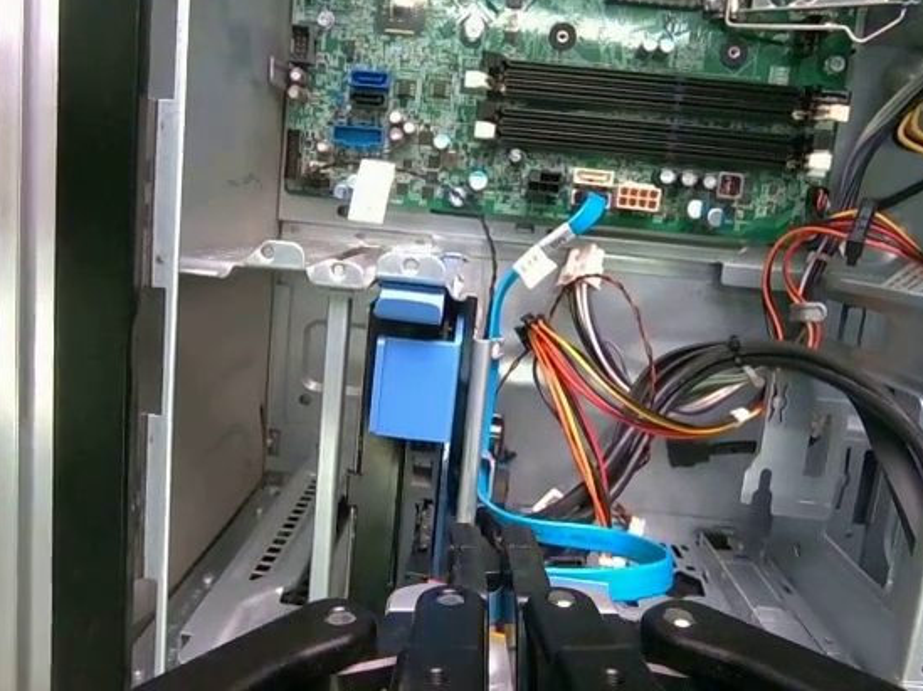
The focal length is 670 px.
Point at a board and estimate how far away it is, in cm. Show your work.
Position in the image: (343, 0)
Endpoints: (307, 33), (845, 71)
Size in the image = sqrt((845 - 307)^2 + (71 - 33)^2) = 539 px
True size ≈ 23.3 cm
Depth = focal length * true size / size in the image = 670 * 23.3 / 539 = 29.0 cm
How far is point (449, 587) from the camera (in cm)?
11.8
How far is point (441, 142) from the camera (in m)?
0.29
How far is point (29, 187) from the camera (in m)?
0.33
